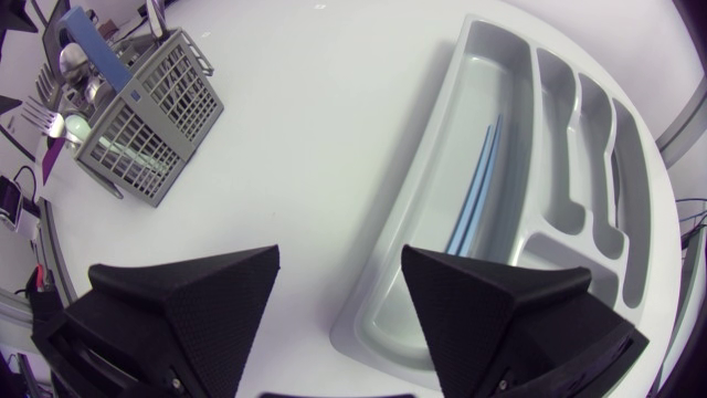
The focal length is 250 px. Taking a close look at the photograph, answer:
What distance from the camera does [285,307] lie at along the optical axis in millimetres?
168

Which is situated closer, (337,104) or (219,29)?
(337,104)

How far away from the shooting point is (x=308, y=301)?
16.9 centimetres

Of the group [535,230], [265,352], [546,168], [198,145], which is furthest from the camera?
[198,145]

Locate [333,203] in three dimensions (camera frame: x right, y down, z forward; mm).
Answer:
(-8, 14, 200)

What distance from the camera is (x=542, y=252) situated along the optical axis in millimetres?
140

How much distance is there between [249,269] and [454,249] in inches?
5.78

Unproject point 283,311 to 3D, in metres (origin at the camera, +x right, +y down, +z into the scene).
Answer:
(-0.045, 0.093, 0.167)

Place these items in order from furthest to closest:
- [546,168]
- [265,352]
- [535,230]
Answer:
1. [546,168]
2. [265,352]
3. [535,230]

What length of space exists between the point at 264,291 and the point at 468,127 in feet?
0.73

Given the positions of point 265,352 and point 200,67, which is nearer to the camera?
point 265,352

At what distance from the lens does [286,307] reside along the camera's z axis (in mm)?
168

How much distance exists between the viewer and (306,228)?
7.62 inches

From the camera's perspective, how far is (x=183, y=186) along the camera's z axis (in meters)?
0.22

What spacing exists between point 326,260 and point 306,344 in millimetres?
67

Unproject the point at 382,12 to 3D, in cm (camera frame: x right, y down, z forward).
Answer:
(6.3, -27.9, 33.0)

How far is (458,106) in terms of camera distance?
0.749ft

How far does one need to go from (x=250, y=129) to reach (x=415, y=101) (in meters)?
0.17

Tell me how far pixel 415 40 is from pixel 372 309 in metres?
0.32

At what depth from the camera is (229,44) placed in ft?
1.11

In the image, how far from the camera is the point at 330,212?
197 mm

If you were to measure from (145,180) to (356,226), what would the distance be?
0.20m
